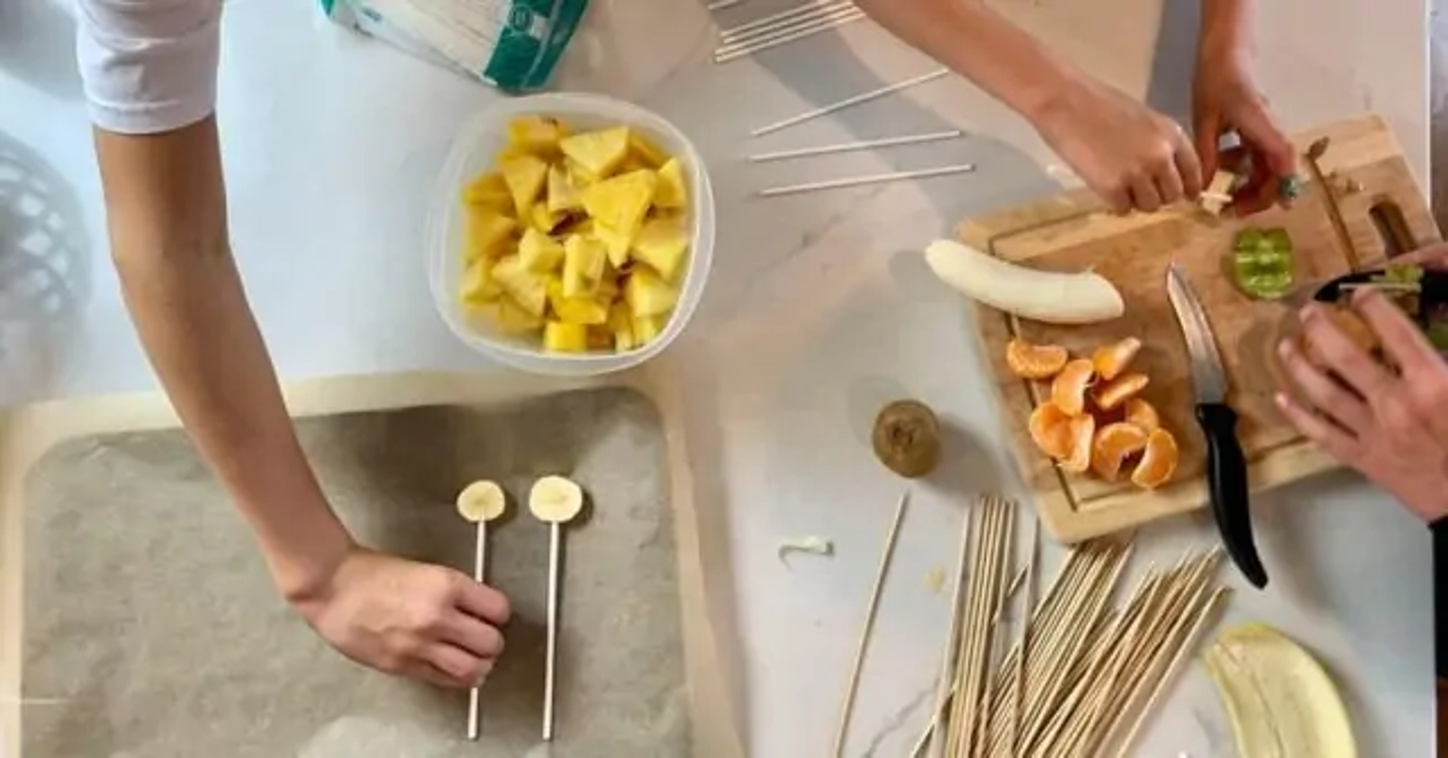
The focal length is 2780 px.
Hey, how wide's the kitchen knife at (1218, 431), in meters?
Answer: 0.02 m.
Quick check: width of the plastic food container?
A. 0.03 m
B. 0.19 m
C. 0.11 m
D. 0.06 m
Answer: B.
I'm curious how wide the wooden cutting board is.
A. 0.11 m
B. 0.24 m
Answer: B.
